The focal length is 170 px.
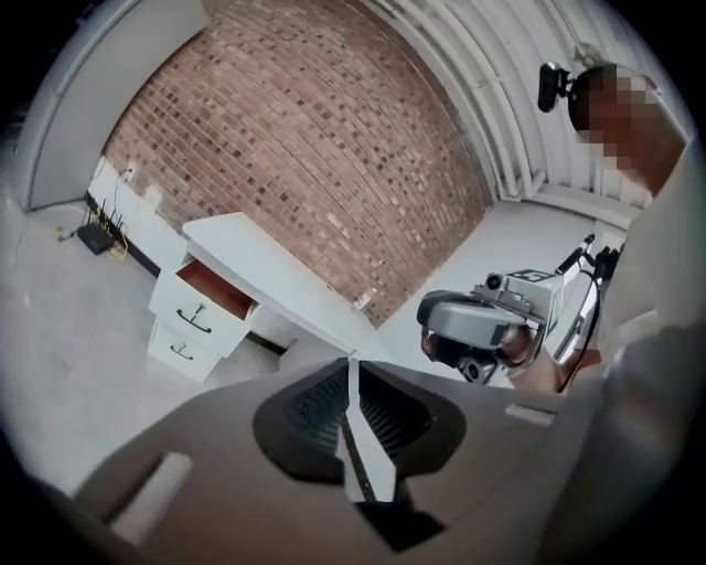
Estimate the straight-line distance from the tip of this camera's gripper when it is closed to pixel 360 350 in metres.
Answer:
0.75

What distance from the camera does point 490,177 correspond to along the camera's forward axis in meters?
1.26

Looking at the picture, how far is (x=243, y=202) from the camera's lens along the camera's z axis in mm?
819

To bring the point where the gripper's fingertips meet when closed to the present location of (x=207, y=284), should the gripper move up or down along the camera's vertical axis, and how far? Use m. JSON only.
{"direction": "up", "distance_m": 0.043}

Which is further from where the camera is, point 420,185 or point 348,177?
point 420,185

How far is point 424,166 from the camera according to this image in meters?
1.05

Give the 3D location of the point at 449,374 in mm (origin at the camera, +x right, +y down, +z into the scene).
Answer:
(651, 634, 952)

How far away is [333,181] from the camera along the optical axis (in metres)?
0.93

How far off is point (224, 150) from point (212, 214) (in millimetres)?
381

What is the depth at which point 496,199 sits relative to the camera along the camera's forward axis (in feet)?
4.66

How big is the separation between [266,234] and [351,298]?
782 mm

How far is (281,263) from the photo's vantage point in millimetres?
806

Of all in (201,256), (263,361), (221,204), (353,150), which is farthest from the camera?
(263,361)

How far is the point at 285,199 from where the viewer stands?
0.89 metres

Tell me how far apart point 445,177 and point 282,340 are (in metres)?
1.86

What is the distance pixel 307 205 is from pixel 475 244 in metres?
1.52

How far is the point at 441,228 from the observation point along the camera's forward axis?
4.382ft

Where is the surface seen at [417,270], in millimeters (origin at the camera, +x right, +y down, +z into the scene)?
(577, -92, 1442)

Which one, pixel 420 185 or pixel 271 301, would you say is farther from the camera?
pixel 420 185

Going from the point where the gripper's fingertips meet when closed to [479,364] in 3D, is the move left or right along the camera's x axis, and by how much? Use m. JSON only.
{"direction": "right", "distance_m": 0.119}

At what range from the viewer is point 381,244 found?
1217 millimetres

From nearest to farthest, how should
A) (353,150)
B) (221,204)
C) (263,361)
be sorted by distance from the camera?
(221,204) → (353,150) → (263,361)

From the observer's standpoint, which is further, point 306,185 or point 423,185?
point 423,185

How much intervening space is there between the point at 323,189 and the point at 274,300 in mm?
754

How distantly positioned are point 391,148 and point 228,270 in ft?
3.87

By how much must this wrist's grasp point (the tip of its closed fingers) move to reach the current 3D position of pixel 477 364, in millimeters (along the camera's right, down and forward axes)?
(118, 32, 26)

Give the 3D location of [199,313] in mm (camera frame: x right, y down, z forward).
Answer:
(-436, 93, 368)
